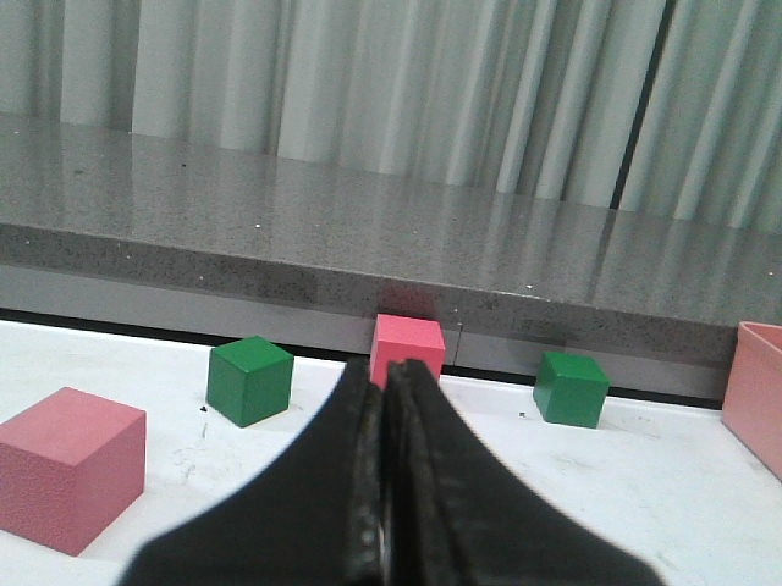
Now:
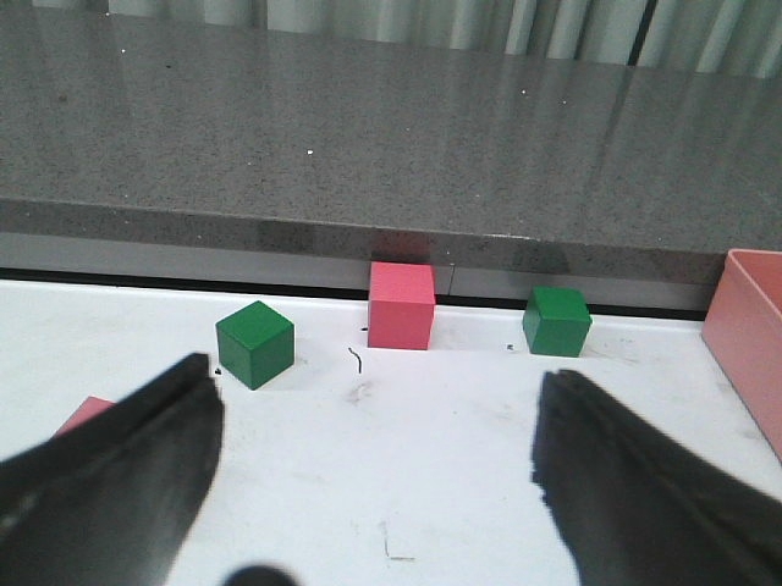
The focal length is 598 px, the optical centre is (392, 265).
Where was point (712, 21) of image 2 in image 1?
[685, 174]
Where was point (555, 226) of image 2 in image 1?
[563, 293]
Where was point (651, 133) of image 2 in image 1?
[643, 248]
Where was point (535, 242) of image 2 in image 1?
[545, 302]
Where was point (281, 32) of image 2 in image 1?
[290, 159]
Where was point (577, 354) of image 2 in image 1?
[594, 425]
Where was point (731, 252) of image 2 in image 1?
[742, 323]
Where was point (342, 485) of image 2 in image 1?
hidden
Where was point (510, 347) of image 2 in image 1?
[522, 414]
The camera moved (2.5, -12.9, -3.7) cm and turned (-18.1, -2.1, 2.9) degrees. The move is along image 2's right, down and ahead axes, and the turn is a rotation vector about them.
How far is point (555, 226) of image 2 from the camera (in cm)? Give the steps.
In image 1: (563, 293)
Lens distortion: small
Without the rotation = (563, 293) rotated by (18.1, 2.1, -2.9) degrees = (591, 89)
Parallax in y = 89 - 226 = -137 px
Pixels from centre = 89 - 265 = -176 px
Depth = (focal length * move down - pixels from centre * move ahead) / parallax = (598 * (-12.9) - (-176) * (-3.7)) / (-137) = (-7714.2 - 651.2) / (-137) = -8365.4 / (-137) = 61.1 cm
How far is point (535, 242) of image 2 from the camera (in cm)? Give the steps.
In image 1: (545, 302)
Lens distortion: small
Without the rotation = (545, 302) rotated by (18.1, 2.1, -2.9) degrees = (571, 100)
Parallax in y = 100 - 242 = -142 px
Pixels from centre = 100 - 265 = -165 px
Depth = (focal length * move down - pixels from centre * move ahead) / parallax = (598 * (-12.9) - (-165) * (-3.7)) / (-142) = (-7714.2 - 610.5) / (-142) = -8324.7 / (-142) = 58.6 cm
